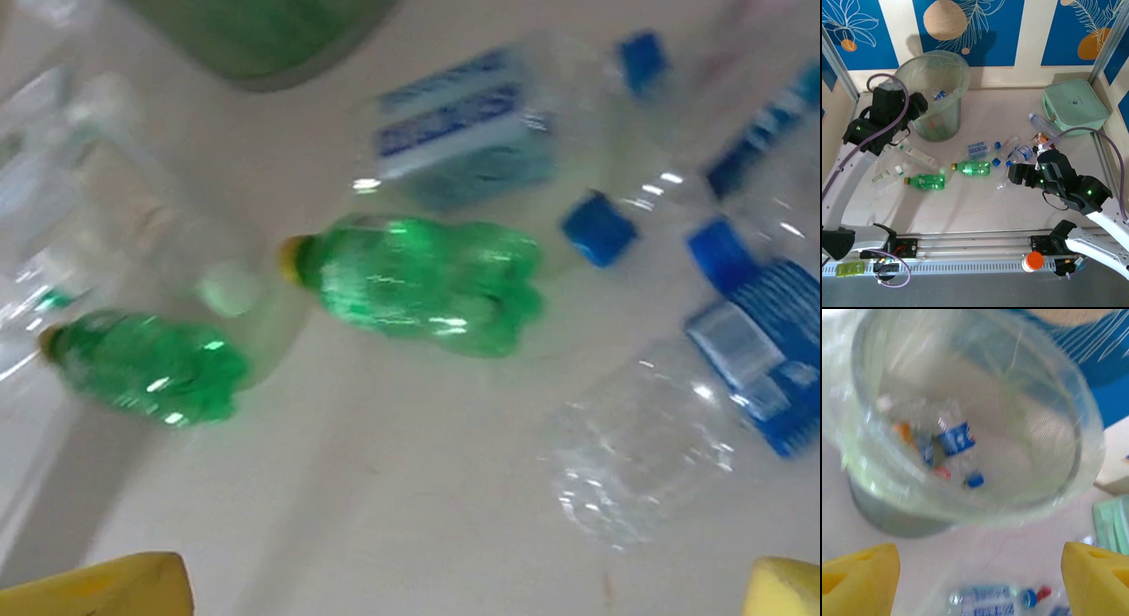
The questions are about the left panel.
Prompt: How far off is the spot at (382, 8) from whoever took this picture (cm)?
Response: 45.5 cm

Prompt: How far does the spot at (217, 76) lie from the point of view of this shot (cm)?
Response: 50.2 cm

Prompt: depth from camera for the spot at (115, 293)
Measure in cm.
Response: 51.6 cm

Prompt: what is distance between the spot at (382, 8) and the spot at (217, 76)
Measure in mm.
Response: 130 mm

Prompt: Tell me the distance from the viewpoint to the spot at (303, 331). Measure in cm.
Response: 41.5 cm

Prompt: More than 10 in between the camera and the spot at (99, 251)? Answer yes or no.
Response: yes

